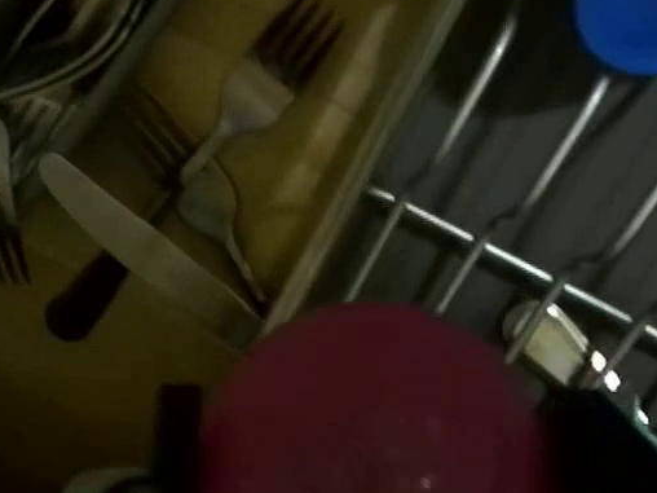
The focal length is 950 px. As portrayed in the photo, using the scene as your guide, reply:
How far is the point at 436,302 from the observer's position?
35.3 cm

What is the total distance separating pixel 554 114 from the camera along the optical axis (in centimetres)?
34.3

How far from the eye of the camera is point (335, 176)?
389 millimetres

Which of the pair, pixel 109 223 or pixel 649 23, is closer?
pixel 649 23

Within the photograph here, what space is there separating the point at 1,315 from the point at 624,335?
26.9 centimetres

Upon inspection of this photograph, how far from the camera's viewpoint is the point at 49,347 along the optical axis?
43.3 cm

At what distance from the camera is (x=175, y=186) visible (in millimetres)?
394

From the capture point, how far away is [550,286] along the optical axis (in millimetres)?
343

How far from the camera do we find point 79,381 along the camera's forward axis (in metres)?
0.436

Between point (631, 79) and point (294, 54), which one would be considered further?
point (294, 54)

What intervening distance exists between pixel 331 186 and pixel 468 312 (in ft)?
0.254

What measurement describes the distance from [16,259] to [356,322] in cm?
24.4

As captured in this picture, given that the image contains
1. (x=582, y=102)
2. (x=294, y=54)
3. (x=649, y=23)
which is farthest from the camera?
(x=294, y=54)

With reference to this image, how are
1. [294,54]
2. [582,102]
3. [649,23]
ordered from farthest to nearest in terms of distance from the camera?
[294,54] > [582,102] > [649,23]

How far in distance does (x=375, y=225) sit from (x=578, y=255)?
7.3 centimetres

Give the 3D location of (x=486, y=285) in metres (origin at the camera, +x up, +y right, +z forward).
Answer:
(-0.015, 0.056, 0.352)

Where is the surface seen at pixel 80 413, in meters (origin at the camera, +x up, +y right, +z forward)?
(-0.080, -0.119, 0.441)

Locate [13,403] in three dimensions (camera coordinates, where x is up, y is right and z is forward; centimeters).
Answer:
(-7.6, -15.4, 44.4)

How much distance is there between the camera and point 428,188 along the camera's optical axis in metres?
0.344

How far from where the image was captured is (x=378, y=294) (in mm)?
355

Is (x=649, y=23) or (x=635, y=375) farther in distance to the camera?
(x=635, y=375)

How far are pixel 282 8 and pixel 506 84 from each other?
0.300 ft
